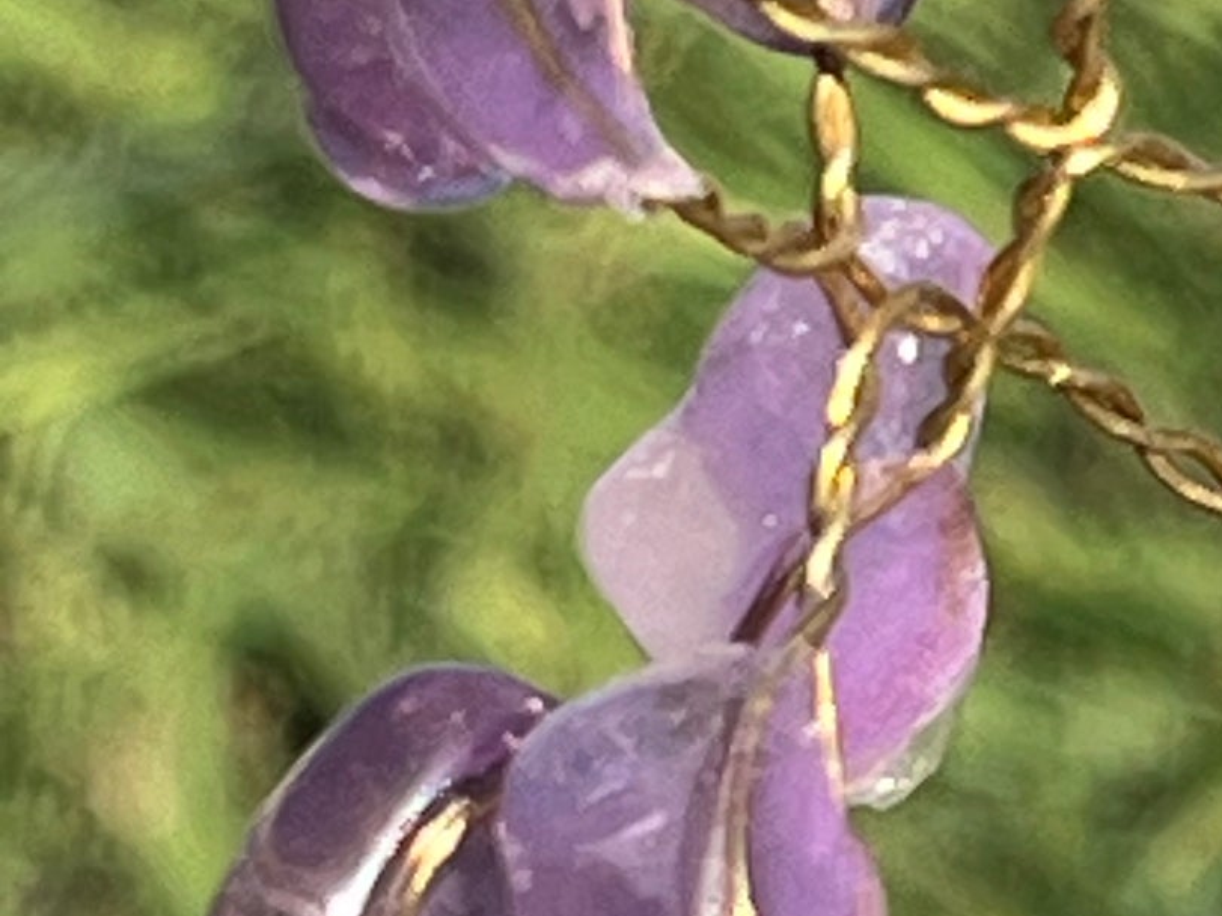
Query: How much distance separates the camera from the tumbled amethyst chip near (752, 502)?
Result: Approximately 121 millimeters.
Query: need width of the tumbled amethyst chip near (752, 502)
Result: Approximately 8 millimeters.
